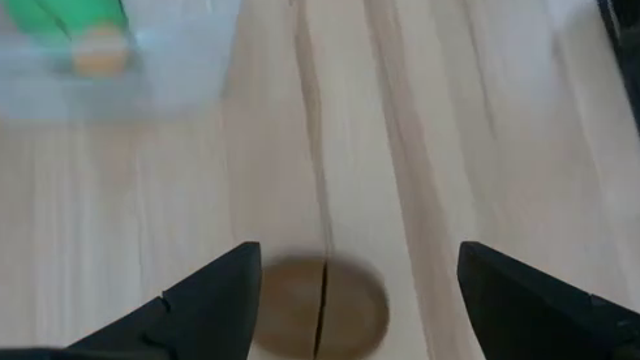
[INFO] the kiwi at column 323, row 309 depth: 17.8 centimeters
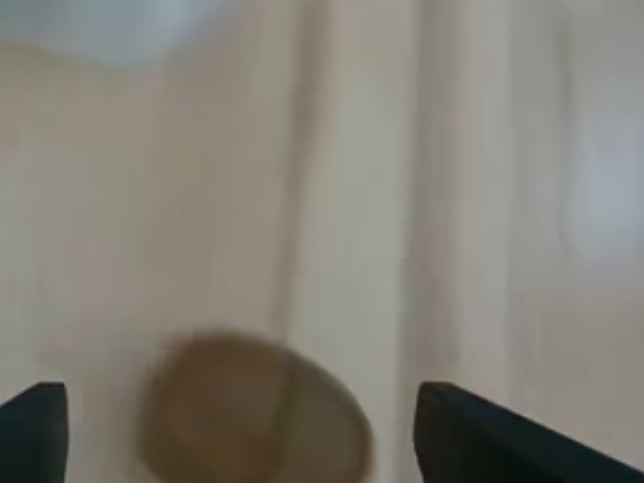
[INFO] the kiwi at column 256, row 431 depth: 18.8 centimeters
